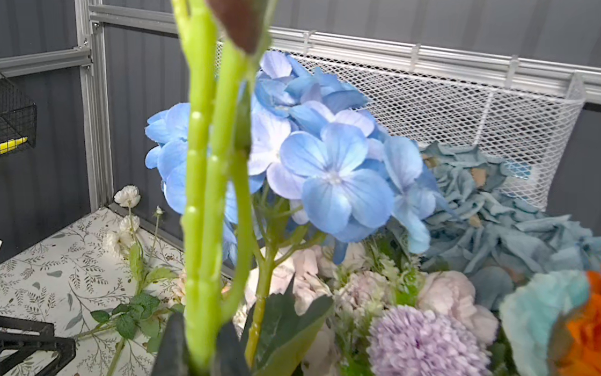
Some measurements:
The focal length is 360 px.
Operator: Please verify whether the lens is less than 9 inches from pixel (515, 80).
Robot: No
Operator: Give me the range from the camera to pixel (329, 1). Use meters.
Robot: About 0.490 meters.
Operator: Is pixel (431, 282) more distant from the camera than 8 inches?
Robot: Yes
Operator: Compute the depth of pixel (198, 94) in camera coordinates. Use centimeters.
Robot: The camera is 6.3 centimeters from pixel (198, 94).
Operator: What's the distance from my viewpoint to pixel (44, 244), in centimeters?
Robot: Its depth is about 70.9 centimeters.
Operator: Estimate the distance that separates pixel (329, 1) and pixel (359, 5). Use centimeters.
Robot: It comes to 4.0 centimeters.
